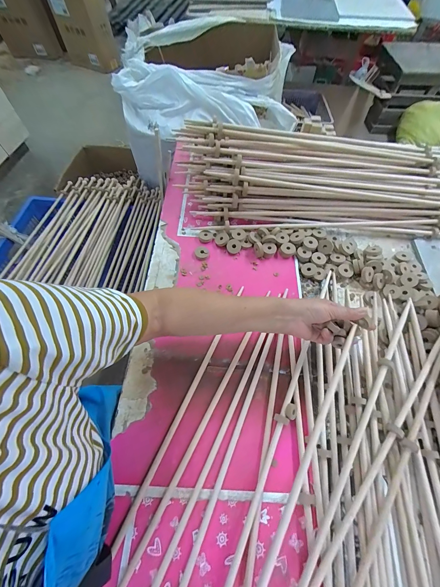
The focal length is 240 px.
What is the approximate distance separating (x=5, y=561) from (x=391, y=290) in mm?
688

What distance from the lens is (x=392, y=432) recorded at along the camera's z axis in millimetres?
388

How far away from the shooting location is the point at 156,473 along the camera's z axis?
384 mm

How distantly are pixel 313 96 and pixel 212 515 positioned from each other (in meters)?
2.055

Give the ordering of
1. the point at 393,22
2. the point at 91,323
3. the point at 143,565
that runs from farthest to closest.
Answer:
the point at 393,22 > the point at 143,565 > the point at 91,323

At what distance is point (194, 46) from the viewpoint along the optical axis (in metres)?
0.892

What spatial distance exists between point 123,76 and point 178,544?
1.170 metres

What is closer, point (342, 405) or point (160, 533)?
point (160, 533)

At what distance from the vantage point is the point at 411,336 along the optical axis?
0.494 meters

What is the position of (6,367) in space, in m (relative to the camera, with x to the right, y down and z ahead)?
(-0.157, 0.055, 0.174)

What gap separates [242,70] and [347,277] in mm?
748

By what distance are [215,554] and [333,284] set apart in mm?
525

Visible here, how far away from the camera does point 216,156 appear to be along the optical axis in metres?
0.560

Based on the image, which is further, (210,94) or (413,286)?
(210,94)

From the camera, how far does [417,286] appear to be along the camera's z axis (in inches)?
21.63

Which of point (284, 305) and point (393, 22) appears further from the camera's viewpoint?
point (393, 22)

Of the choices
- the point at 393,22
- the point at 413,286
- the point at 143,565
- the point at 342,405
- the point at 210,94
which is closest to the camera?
the point at 143,565

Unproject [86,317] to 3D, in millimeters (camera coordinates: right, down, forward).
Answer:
(-139, 25, 247)

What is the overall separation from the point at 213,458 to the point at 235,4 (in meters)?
1.847

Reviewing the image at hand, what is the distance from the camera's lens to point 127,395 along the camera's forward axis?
0.435 metres

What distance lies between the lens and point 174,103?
0.763 meters

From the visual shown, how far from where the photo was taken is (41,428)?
20.9cm

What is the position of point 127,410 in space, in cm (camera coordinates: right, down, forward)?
(-16.5, 20.9, 42.3)
